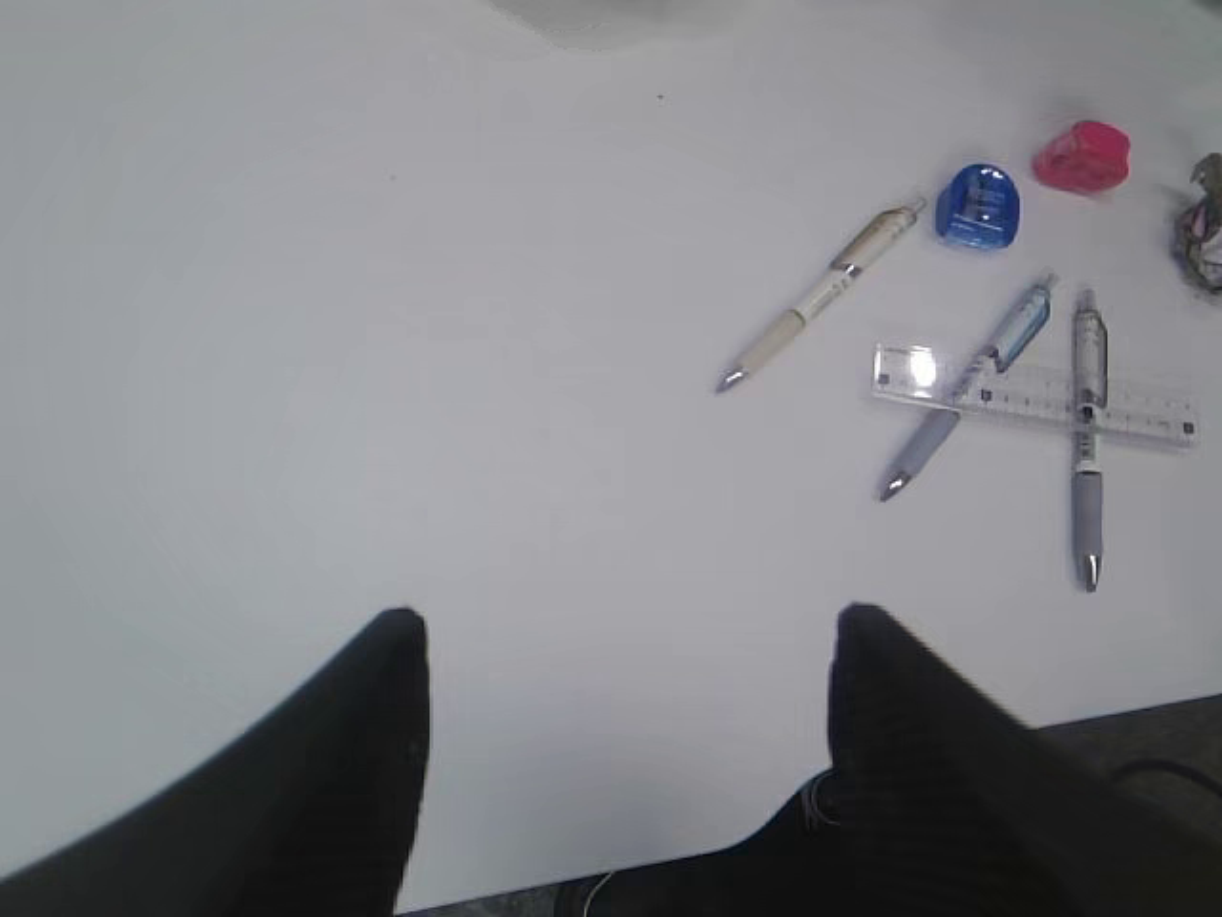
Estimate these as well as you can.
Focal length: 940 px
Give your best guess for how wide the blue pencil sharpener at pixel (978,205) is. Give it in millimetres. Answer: 39 millimetres
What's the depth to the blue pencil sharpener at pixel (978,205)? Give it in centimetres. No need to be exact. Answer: 47 centimetres
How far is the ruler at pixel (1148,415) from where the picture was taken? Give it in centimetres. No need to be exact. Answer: 46 centimetres
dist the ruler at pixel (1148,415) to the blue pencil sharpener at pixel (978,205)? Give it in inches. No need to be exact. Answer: 5 inches
